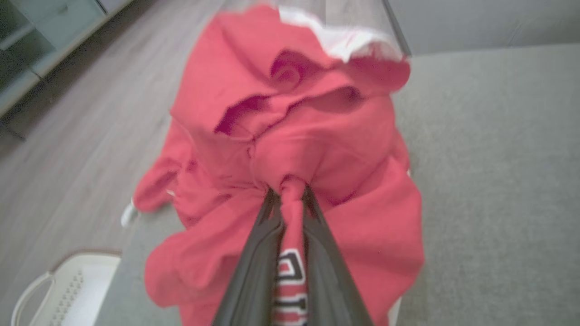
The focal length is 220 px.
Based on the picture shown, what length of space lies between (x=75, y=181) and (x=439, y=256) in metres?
1.19

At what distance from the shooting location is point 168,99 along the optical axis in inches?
41.13

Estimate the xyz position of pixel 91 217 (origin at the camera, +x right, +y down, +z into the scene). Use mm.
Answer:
(-686, 154, 736)

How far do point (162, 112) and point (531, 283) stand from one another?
1.19m

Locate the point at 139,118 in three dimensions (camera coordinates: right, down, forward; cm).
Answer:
(-70.4, -25.5, 101.3)

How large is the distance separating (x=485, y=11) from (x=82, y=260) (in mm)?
924

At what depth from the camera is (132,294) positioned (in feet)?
0.59

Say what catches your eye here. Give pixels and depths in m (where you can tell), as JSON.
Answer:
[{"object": "garment", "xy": [294, 135]}, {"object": "white basket", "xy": [68, 290], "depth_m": 0.458}]

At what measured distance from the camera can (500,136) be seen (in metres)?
0.17

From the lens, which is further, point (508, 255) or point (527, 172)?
point (527, 172)

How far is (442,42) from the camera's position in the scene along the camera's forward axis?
46.5 cm

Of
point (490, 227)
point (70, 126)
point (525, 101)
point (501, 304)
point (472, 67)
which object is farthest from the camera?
point (70, 126)

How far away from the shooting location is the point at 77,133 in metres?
1.05

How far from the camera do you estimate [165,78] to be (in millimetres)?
1180

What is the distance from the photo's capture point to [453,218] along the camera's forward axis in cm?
14.2

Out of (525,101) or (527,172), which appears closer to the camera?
(527,172)

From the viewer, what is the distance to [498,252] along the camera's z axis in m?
0.12

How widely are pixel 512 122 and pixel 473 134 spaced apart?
0.04 meters
